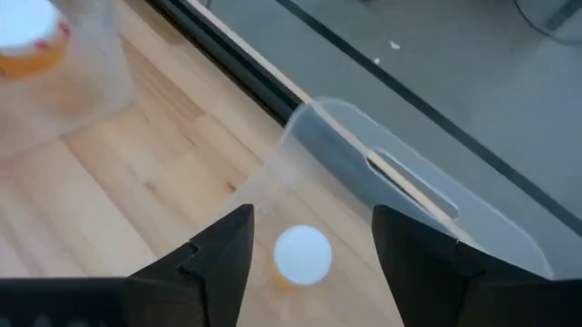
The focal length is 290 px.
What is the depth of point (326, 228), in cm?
19.8
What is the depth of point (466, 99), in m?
1.479
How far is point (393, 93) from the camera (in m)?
1.430
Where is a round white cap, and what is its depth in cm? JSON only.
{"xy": [302, 252], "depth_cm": 12.4}
